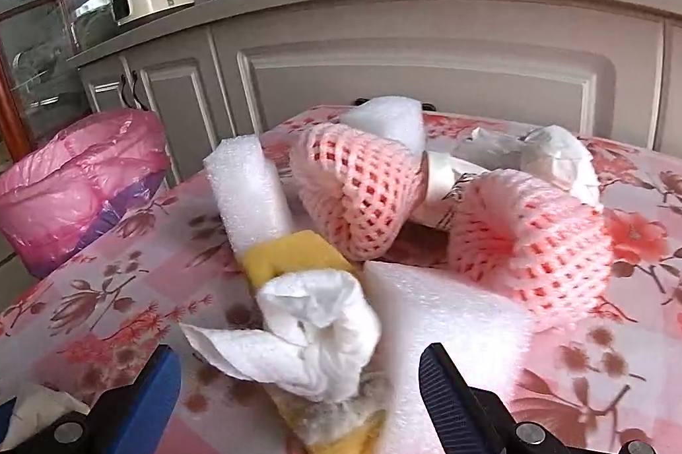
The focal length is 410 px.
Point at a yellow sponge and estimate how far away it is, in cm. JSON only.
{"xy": [295, 253], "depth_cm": 23.9}
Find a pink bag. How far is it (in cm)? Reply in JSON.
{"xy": [100, 166], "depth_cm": 37.0}
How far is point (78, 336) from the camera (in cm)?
26.4
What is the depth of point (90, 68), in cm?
108.0
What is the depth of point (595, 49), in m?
0.329
